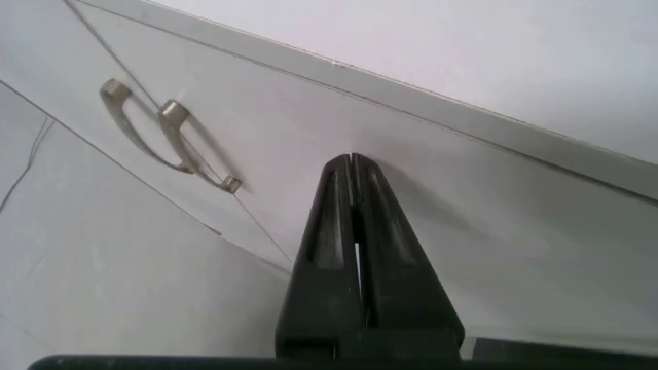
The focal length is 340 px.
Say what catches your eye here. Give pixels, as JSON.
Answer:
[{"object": "handles", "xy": [172, 138]}]

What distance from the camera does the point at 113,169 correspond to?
95.2cm

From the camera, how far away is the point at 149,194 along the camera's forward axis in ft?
2.995
